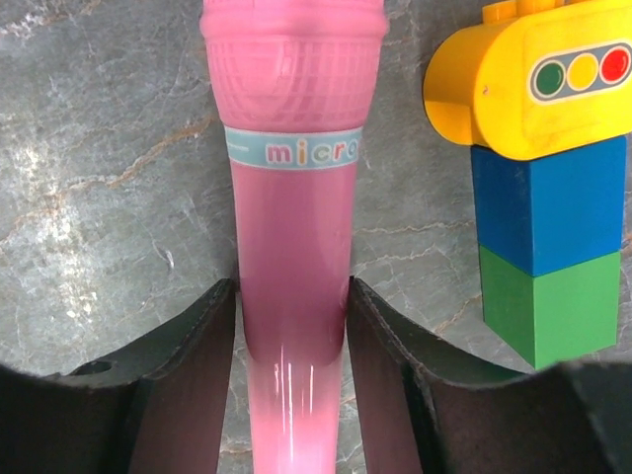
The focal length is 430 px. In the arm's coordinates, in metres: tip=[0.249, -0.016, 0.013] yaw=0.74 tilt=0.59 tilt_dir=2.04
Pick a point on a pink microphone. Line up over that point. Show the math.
Pink microphone: pixel (292, 49)
Spot straight below the gripper: (290, 286)
Gap right in the picture ≈ -0.004 m
Gap up in the picture ≈ 0.073 m
Picture right, in the arm's axes = (cos(yaw), sin(yaw)) = (cos(0.74), sin(0.74)) = (0.738, 0.674)
Picture up, in the arm's axes = (-sin(yaw), cos(yaw)) = (-0.674, 0.738)
Move = gap right · picture right + gap up · picture up = -0.004 · (0.738, 0.674) + 0.073 · (-0.674, 0.738) = (-0.052, 0.051) m
Target = tip + move = (0.249, -0.016) + (-0.052, 0.051) = (0.197, 0.035) m
Length of the move = √((-0.052)² + 0.051²) = 0.073 m
Lined up to begin with (within 0.02 m)? 0.073 ≥ 0.02, so no
